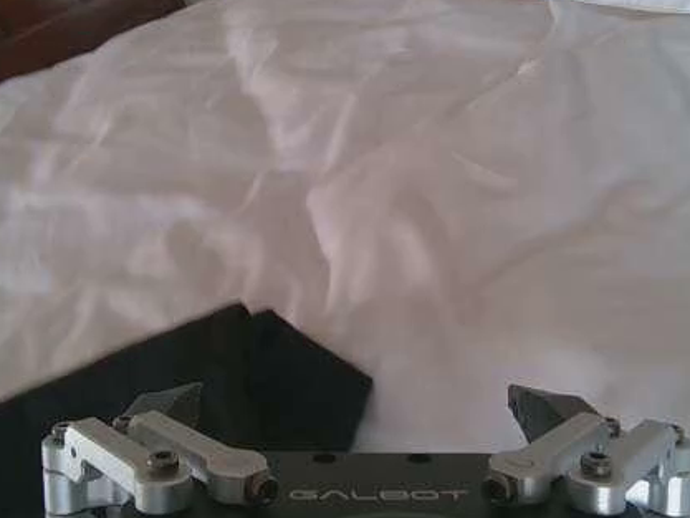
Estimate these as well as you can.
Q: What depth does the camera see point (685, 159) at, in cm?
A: ~30.6 cm.
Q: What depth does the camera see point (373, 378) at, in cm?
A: ~27.4 cm.
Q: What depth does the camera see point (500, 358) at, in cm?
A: ~25.1 cm.
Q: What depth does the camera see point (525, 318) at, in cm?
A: ~26.2 cm.
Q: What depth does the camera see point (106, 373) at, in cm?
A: ~31.3 cm.
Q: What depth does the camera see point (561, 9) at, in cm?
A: ~52.7 cm.
